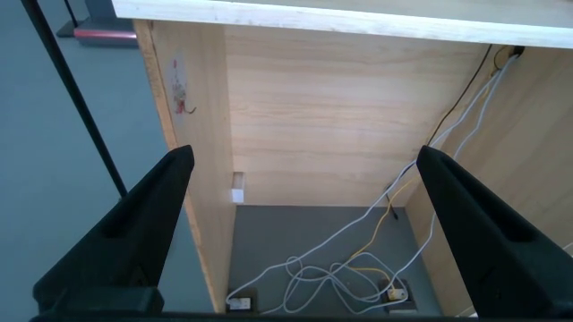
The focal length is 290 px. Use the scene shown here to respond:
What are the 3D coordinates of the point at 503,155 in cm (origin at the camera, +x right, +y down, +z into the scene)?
(57.2, -3.9, 79.4)

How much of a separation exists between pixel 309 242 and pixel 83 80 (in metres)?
1.358

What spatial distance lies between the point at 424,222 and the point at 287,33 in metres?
0.836

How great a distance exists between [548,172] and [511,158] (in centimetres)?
9.5

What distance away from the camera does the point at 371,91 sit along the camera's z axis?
866mm

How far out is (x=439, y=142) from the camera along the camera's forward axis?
3.295 ft

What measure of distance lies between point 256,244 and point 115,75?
115.1 cm

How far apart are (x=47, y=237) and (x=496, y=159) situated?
1.415 m

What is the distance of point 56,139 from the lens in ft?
4.129

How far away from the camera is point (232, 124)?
92.1cm

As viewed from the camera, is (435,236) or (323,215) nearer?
(435,236)

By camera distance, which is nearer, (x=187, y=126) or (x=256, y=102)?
(x=187, y=126)

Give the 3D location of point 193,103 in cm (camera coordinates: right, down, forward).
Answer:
(-13.4, -9.6, 43.8)

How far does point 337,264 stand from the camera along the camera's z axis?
109.1 centimetres

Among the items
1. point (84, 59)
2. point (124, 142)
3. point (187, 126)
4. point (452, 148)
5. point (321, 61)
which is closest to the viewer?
point (187, 126)

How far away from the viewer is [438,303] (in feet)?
3.423

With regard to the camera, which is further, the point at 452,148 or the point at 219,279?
the point at 452,148

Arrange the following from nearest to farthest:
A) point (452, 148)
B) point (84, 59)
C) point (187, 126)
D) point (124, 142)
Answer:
1. point (187, 126)
2. point (452, 148)
3. point (124, 142)
4. point (84, 59)

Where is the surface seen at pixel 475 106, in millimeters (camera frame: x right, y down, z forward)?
(547, -181, 869)

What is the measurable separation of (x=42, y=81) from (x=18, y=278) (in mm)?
968

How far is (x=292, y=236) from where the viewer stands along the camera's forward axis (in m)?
1.143

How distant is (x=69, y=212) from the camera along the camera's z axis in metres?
1.082

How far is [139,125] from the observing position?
1354mm
